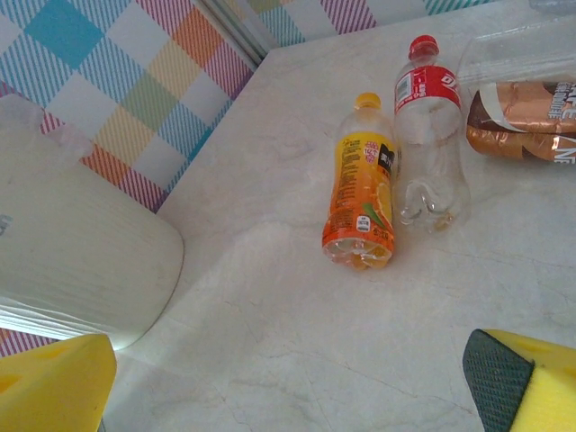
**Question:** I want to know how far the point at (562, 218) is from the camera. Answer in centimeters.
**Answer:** Its depth is about 26.1 centimeters.

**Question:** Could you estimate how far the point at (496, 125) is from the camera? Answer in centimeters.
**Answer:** 27.2 centimeters, roughly.

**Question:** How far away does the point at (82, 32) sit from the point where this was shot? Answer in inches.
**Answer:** Estimated at 24.4 inches.

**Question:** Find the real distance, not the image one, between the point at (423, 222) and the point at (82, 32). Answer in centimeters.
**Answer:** That's roughly 66.3 centimeters.

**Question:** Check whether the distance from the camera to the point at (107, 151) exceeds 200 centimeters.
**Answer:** No.

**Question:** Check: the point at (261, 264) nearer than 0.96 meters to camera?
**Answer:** Yes.

